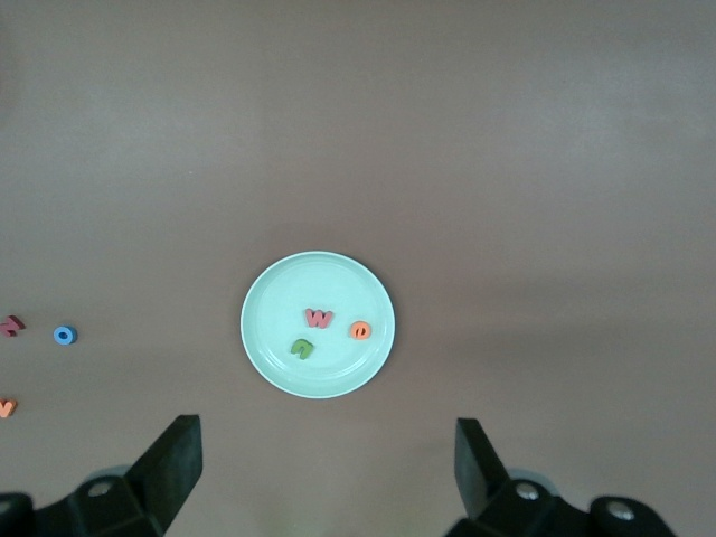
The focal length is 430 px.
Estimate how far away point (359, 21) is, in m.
0.515
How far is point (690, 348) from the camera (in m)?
0.590
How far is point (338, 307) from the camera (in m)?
0.574
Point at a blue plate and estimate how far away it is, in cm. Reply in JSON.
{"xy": [317, 363], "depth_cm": 58.9}
